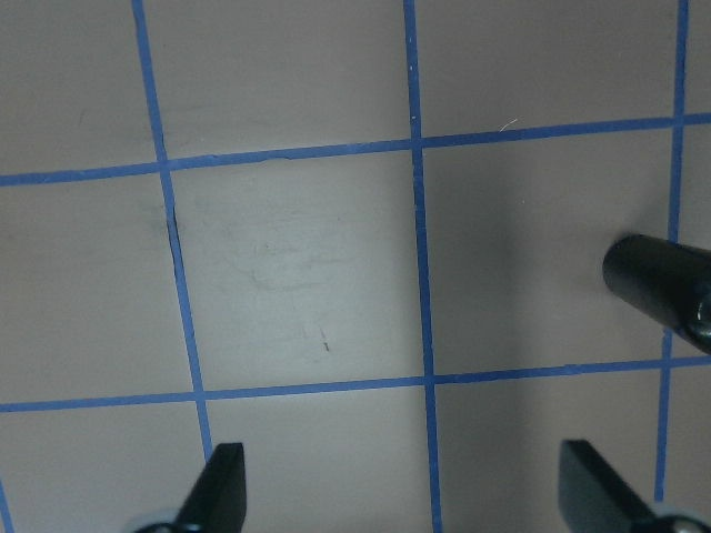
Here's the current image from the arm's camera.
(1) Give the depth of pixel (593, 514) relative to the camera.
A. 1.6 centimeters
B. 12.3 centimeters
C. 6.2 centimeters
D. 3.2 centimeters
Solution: B
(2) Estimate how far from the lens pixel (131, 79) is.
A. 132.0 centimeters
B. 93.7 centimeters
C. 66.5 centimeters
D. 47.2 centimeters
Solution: D
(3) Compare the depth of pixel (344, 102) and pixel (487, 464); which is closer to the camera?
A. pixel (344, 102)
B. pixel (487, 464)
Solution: A
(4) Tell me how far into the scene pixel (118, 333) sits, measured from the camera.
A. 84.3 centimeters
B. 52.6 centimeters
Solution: B
